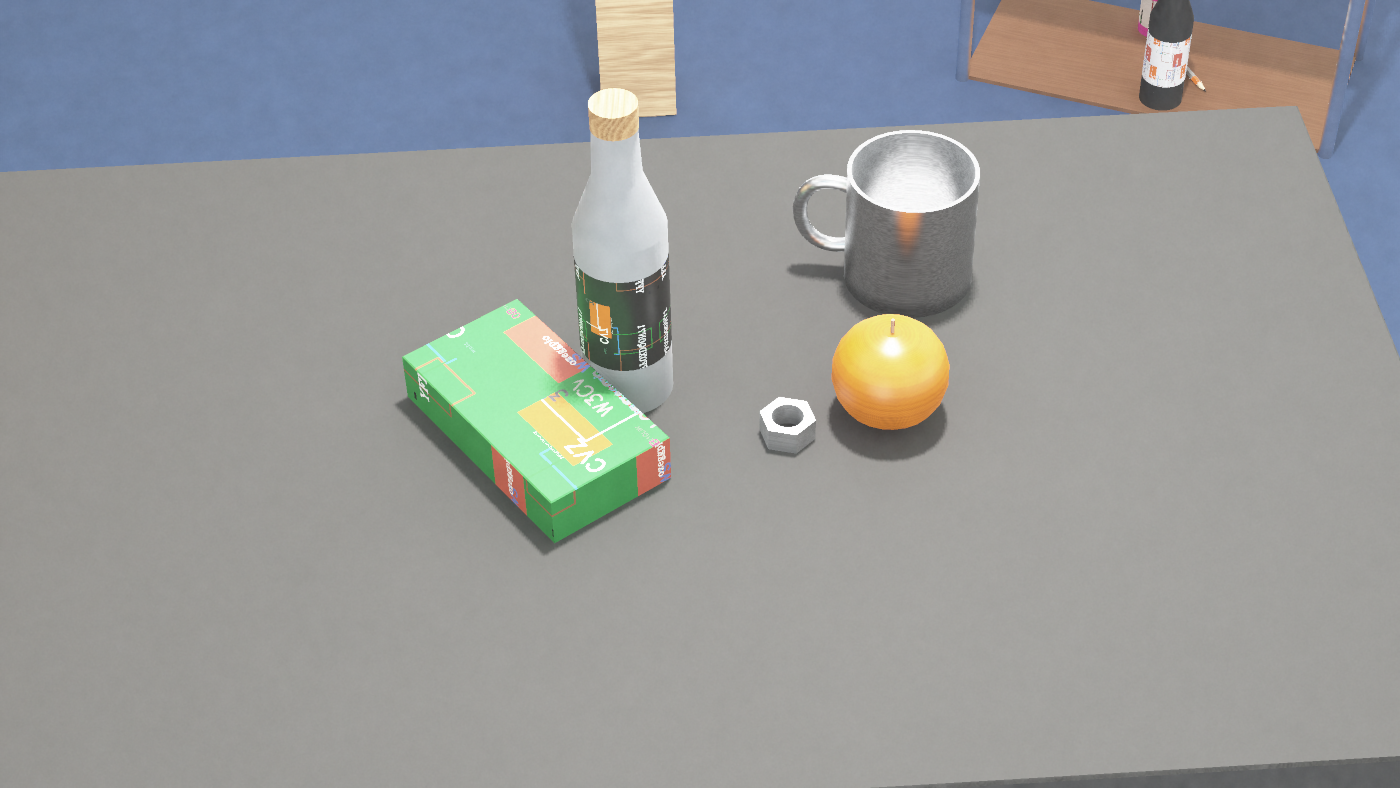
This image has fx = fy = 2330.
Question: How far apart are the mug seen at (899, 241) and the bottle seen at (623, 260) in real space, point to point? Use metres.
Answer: 0.21

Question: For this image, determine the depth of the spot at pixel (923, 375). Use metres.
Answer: 1.47

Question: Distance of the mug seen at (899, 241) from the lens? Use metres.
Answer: 1.55

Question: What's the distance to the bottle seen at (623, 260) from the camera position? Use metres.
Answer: 1.44

